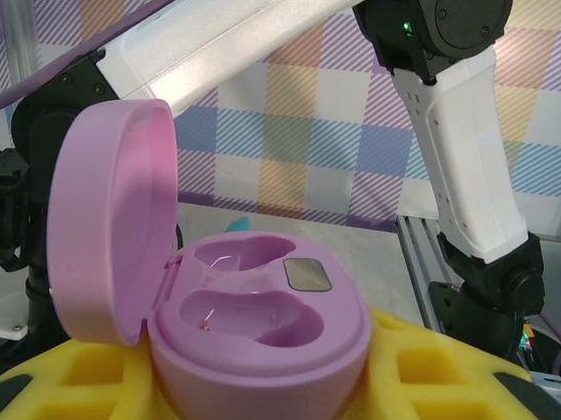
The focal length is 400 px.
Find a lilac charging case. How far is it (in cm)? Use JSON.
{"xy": [255, 321], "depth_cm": 6.9}
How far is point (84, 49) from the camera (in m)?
0.226
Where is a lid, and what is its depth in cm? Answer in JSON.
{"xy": [112, 280], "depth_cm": 5.3}
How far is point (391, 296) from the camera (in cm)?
52.1
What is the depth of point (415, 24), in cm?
25.1
